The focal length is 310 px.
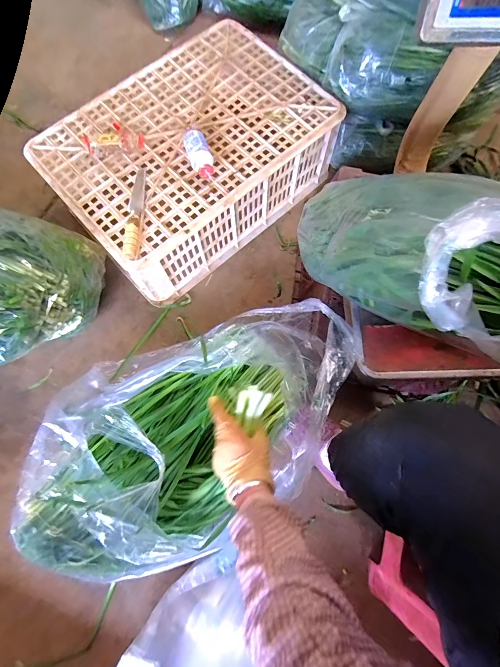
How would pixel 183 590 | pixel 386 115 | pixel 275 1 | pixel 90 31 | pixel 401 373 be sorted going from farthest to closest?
pixel 90 31
pixel 275 1
pixel 386 115
pixel 183 590
pixel 401 373

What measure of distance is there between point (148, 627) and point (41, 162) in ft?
2.85

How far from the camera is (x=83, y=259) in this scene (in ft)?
1.92

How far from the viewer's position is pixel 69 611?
57.6 cm

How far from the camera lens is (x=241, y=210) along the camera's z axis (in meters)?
0.68

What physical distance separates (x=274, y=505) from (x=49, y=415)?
1.352 ft

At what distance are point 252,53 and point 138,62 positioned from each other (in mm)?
509

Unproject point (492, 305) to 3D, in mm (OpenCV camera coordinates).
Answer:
(310, -36, 400)

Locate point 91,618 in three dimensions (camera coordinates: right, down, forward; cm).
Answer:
(-29.1, 52.5, 57.4)

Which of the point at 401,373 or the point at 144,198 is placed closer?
the point at 401,373

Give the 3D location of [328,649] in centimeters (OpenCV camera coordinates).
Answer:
(6.2, 24.8, 24.5)

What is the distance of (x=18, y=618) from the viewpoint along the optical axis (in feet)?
1.85

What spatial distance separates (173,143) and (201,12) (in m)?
0.72

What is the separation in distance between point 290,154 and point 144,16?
2.741 feet

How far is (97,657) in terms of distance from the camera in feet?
1.82

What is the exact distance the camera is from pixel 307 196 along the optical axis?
807 mm

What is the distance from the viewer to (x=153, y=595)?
581 mm

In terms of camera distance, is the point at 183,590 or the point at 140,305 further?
the point at 140,305

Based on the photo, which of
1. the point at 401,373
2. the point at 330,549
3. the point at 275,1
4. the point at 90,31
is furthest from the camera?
the point at 90,31

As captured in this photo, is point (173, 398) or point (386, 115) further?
point (386, 115)

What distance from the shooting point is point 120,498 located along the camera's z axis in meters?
0.48

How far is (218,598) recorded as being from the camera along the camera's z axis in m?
0.56

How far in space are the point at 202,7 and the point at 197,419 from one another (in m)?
1.26
